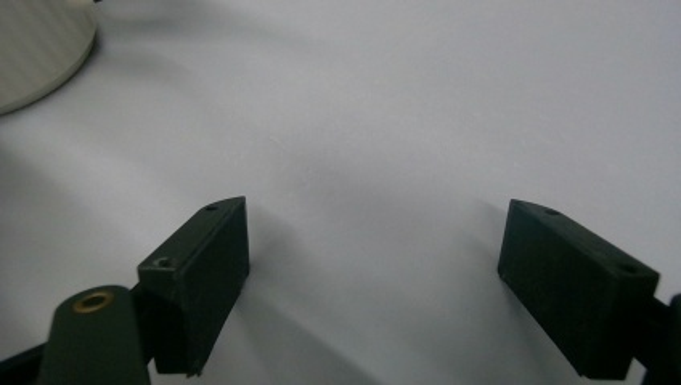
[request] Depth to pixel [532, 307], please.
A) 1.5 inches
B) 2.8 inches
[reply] B) 2.8 inches
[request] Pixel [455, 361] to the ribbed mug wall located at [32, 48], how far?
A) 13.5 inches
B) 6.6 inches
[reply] B) 6.6 inches
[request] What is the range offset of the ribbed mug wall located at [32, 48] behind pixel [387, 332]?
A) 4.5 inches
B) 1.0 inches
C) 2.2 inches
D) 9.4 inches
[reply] B) 1.0 inches
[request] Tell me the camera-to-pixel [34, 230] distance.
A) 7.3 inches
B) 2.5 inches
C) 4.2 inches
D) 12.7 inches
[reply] C) 4.2 inches
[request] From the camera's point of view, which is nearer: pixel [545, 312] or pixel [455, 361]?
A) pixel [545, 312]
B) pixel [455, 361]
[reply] A) pixel [545, 312]
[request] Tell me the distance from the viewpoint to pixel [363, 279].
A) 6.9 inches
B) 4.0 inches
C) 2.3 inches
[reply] B) 4.0 inches
